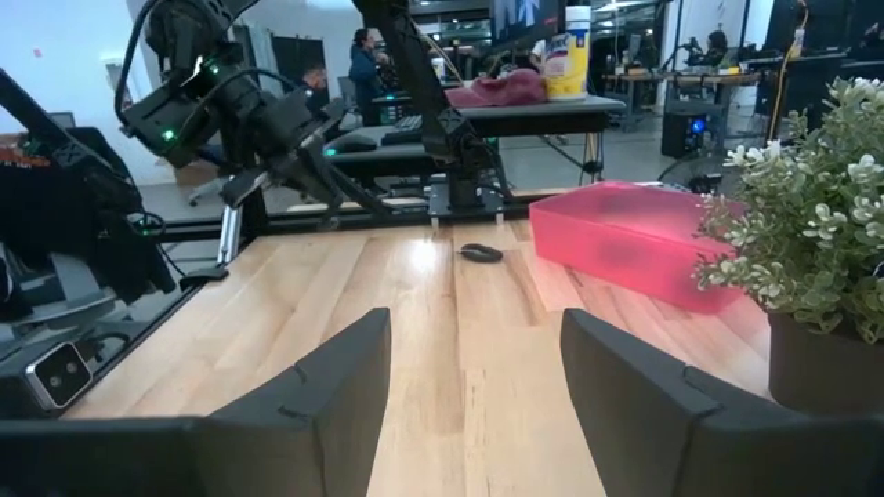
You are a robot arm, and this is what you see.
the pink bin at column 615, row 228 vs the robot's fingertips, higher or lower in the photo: higher
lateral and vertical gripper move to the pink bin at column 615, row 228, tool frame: right: 0.181 m and down: 0.091 m
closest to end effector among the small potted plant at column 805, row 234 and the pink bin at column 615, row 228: the small potted plant
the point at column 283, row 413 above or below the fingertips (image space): below
